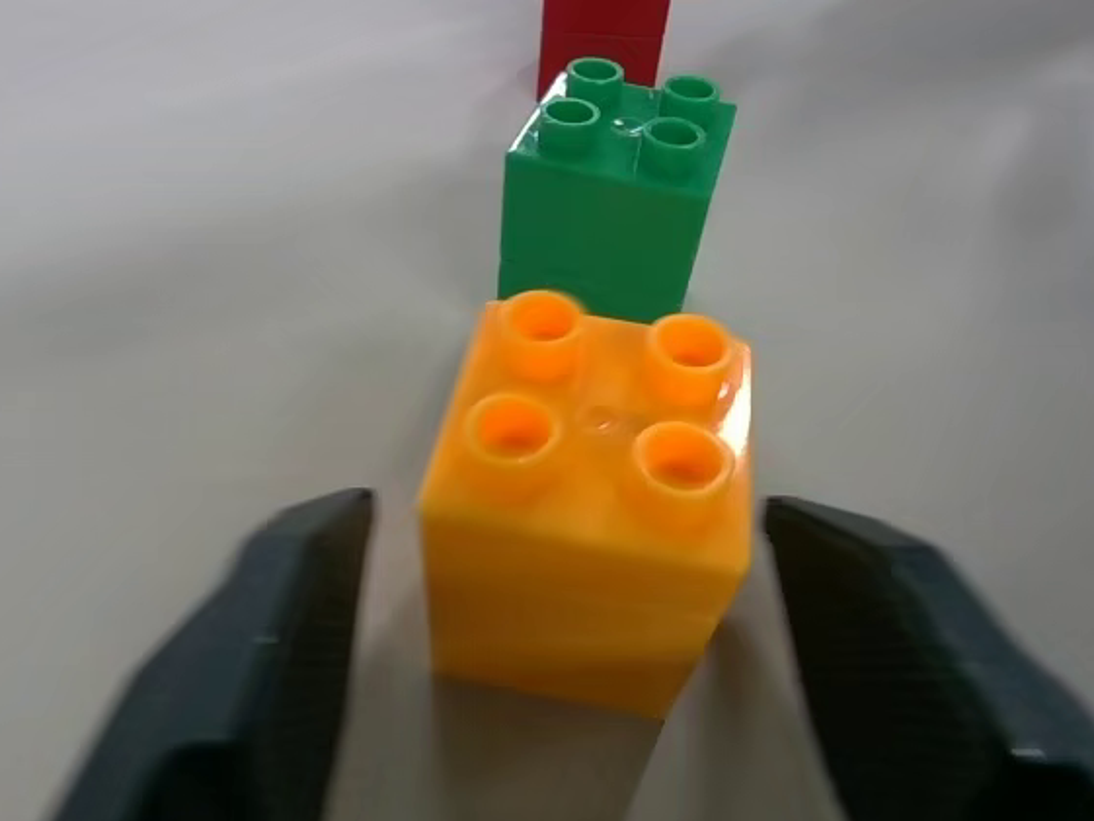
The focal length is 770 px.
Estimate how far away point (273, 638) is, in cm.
6.7
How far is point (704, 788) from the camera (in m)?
0.09
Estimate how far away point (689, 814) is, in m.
0.09
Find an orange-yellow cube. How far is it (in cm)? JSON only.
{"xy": [587, 486], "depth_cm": 8.0}
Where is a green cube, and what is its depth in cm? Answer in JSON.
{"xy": [615, 164], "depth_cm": 12.1}
